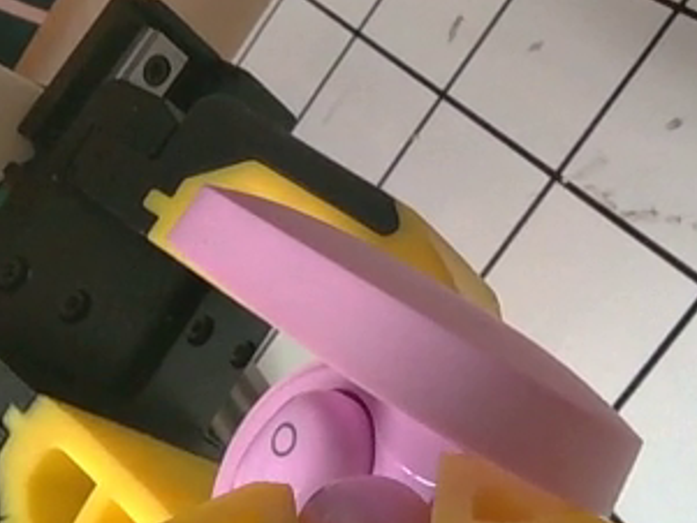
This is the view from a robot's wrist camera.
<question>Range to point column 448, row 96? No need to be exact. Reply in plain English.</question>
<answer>Roughly 0.52 m from the viewpoint.</answer>
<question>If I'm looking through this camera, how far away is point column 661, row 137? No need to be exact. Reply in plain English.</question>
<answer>Close to 0.42 m.</answer>
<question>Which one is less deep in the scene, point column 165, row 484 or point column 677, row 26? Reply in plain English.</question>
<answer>Going with point column 165, row 484.</answer>
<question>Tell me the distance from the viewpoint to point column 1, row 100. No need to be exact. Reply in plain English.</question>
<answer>0.16 m, roughly.</answer>
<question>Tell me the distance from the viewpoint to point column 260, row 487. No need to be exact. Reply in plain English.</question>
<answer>Roughly 0.09 m from the viewpoint.</answer>
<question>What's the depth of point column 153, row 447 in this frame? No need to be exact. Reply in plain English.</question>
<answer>Around 0.15 m.</answer>
